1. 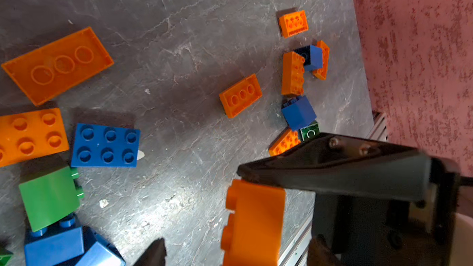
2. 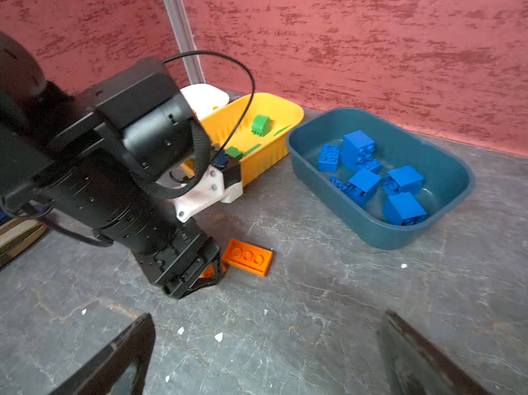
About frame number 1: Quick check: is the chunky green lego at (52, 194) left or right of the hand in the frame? left
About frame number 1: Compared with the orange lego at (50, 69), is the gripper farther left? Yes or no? no
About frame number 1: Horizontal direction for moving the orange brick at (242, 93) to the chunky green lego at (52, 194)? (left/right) left
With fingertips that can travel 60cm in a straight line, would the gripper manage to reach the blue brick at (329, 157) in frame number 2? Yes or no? yes
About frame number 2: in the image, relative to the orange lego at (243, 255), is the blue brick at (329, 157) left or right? right
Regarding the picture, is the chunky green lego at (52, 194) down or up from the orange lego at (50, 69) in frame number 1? down
